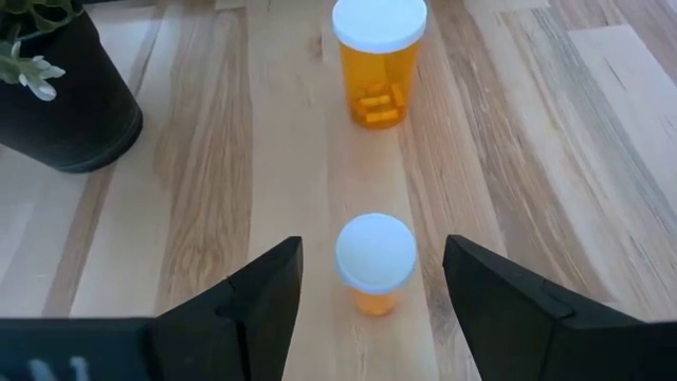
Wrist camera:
Question: Distance of the white cap from the lens? Answer in a sentence.
Answer: The camera is 11 cm from the white cap.

Question: What distance lies between the dark pot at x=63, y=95 and the tips of the gripper? Answer in a sentence.
Answer: It's 17 cm.

